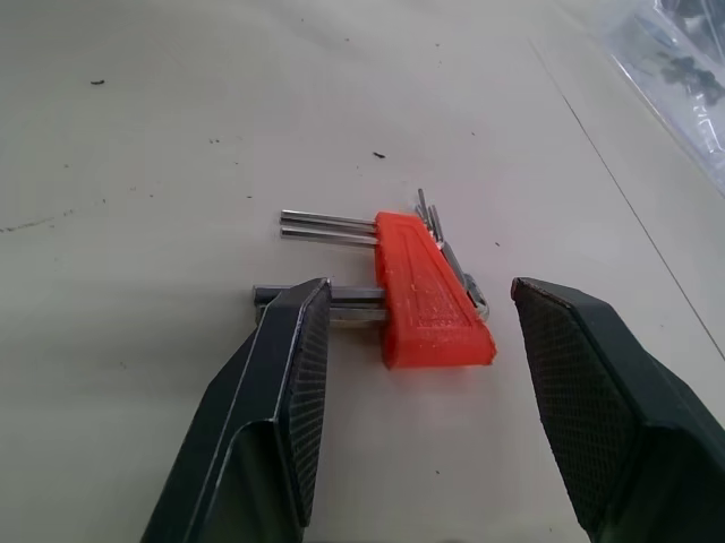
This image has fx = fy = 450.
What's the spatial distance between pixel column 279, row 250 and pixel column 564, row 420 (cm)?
About 7.7 centimetres
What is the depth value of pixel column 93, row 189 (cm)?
About 11.1 centimetres
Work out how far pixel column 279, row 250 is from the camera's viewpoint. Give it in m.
About 0.119 metres
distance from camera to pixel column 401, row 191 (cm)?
About 14.7 centimetres
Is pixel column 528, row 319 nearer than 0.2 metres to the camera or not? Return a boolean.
True
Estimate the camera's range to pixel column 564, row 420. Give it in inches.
About 3.0 inches
